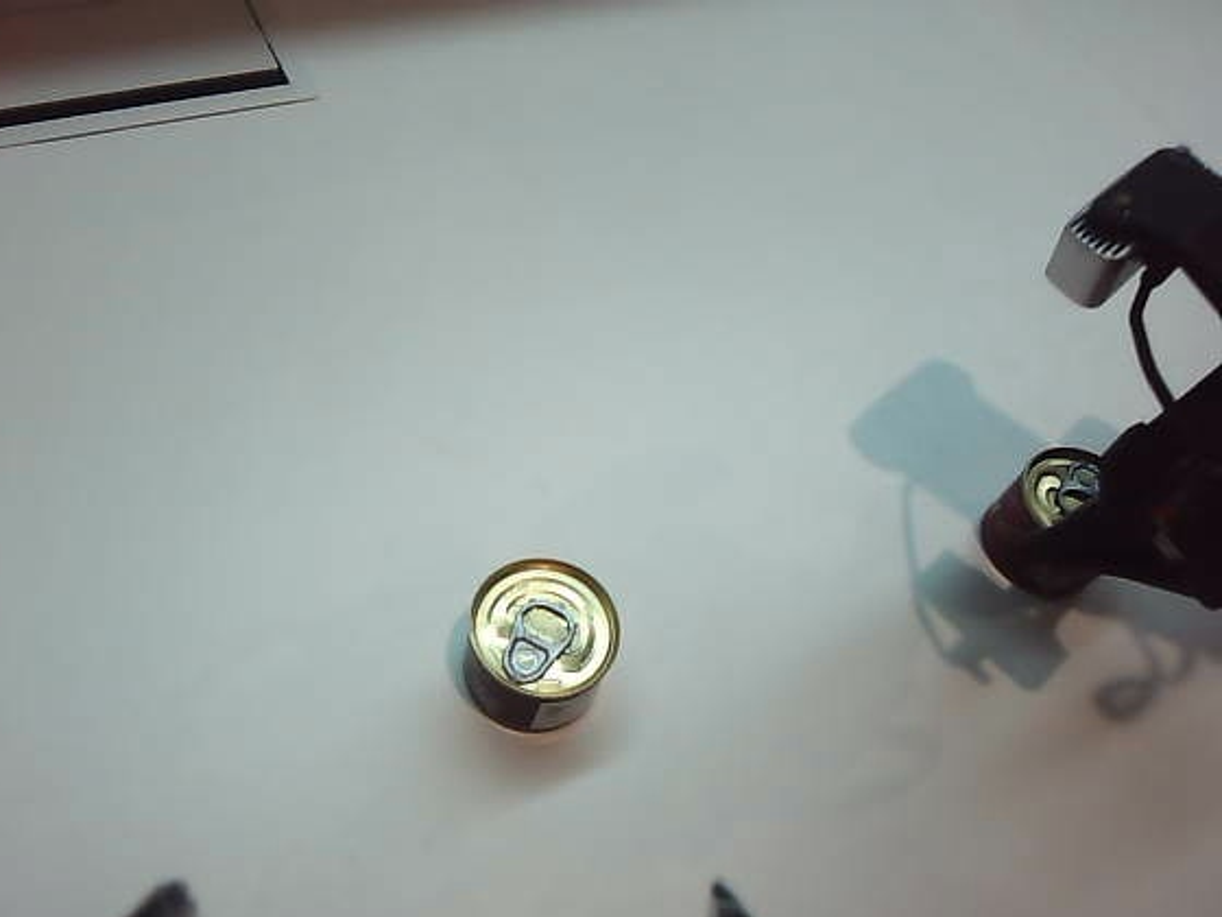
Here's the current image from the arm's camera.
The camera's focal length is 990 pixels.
The span of the can at <546, 627> from edge to edge is 50 millimeters.
The image puts the can at <546, 627> at a depth of 336 millimeters.
